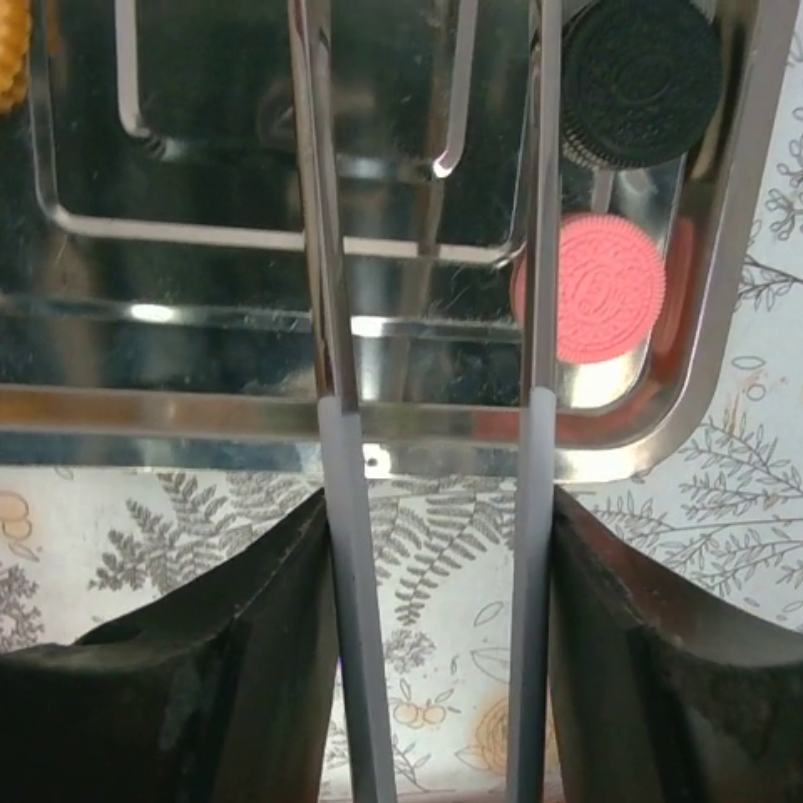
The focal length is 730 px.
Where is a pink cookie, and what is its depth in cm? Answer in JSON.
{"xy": [608, 255], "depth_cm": 20.9}
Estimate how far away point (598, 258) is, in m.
0.209
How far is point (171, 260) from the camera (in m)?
0.199
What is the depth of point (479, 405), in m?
0.226
